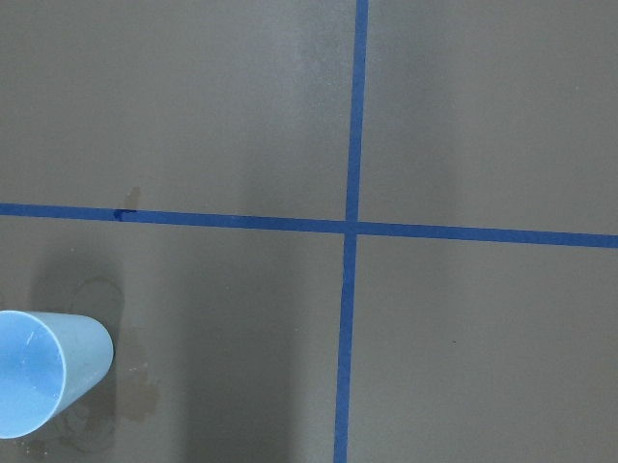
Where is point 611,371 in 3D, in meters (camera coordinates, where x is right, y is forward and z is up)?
(0.229, 0.335, -0.108)

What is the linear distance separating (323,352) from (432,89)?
0.228 metres

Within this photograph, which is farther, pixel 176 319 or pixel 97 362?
pixel 176 319

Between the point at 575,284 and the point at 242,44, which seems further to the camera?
the point at 242,44

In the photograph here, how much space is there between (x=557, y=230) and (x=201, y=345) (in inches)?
11.54

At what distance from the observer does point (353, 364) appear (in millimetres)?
344

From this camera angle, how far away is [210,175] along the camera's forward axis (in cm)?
36.2

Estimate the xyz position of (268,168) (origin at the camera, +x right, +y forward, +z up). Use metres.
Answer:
(-0.033, 0.361, 0.050)

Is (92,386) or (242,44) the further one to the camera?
(242,44)

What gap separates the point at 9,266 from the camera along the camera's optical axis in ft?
1.191

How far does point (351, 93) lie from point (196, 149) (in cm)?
13.5

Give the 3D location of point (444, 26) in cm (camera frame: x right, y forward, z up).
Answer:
(11.1, 36.6, 16.7)

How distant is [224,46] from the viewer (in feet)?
1.220

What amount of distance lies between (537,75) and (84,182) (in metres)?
0.379

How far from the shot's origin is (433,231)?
351 mm

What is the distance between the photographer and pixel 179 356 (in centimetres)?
35.0

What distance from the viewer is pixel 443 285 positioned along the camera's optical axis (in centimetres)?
34.6

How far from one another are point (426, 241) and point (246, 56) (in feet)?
0.694

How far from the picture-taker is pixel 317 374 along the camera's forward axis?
1.129 feet

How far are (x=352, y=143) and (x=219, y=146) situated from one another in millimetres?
109

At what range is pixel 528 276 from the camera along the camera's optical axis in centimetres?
34.4
